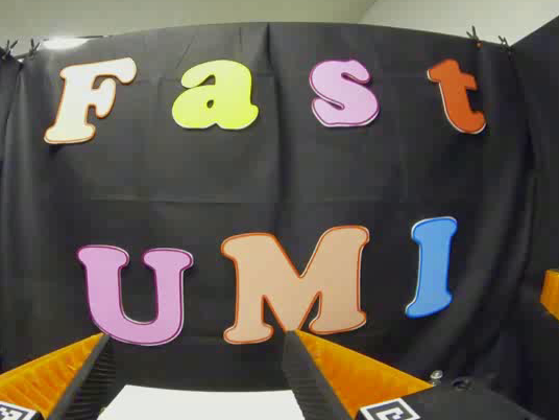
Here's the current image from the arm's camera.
Q1. Estimate the distance between the camera and the spot at (x=33, y=121). (in mm) A rough figure will do. Just the number.
A1. 749

Q2. Measure how far the spot at (x=25, y=256) and the spot at (x=363, y=201) are from each other. (in mm) A rough figure will do. Just the number.
A2. 871

Q3. At what distance from the camera does the spot at (x=267, y=342) appear (mm)? A rough figure will do. Just the number.
A3. 703

Q4. How far does the camera sit from the spot at (x=25, y=256) (mm)? A rough figure will do. Just the number.
A4. 682

Q5. How far do you reckon the spot at (x=267, y=342) is from the spot at (x=357, y=107) (mm)? A rough figure will do. Just the number.
A5. 672

Q6. Distance of the spot at (x=363, y=201) from the lens (mm)? A rough figure will do. Just the number.
A6. 763

Q7. Next, the distance between the spot at (x=356, y=122) and the spot at (x=33, y=121). (in mm) A rough figure will do. Just the number.
A7. 912

Q8. I'd like the distance from the camera to the spot at (x=259, y=278). (in mm) A rough figure will do. Just the number.
A8. 714

